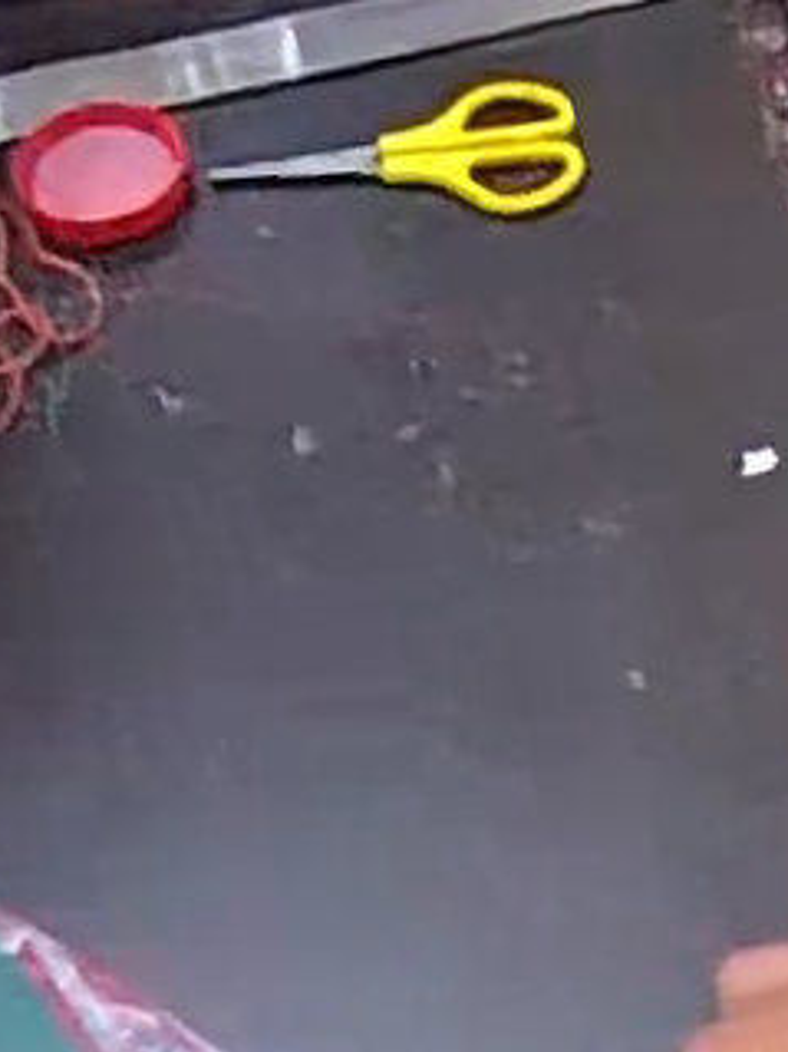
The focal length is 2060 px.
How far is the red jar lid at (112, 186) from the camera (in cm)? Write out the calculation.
Opposite edges: (9, 176), (194, 176)
Real size: about 5.8 cm
Apparent size = 194 - 9 = 185 px
Distance from the camera = focal length * real size / apparent size = 2060 * 5.8 / 185 = 64.6 cm
